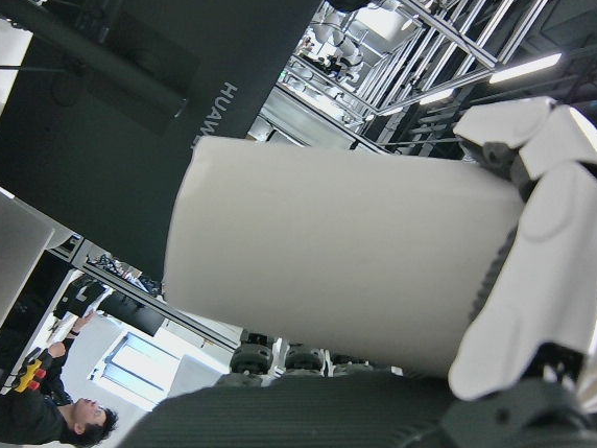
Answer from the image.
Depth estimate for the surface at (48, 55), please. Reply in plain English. The surface at (48, 55) sits about 66.8 cm away.
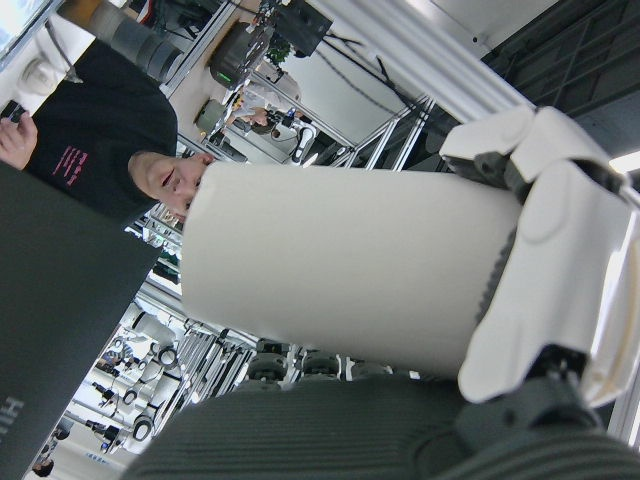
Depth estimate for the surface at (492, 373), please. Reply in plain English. The surface at (492, 373) sits about 9.0 cm away.
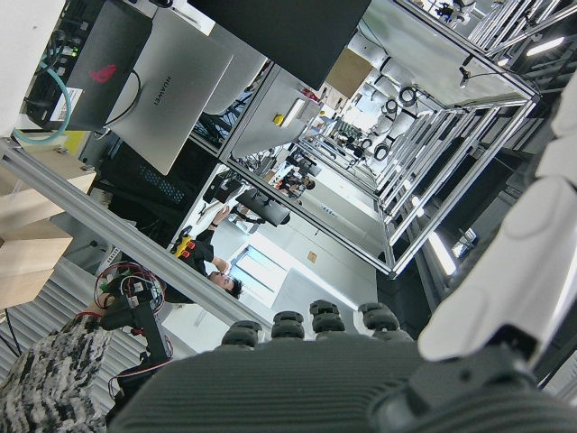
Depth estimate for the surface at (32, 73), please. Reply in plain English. The surface at (32, 73) sits about 62.0 cm away.
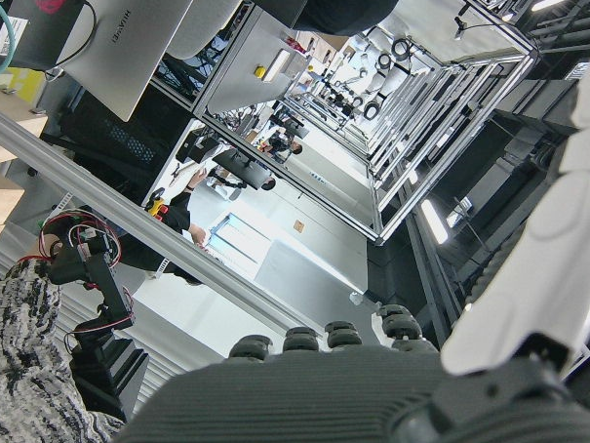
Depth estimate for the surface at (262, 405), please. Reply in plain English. The surface at (262, 405) sits about 12.9 cm away.
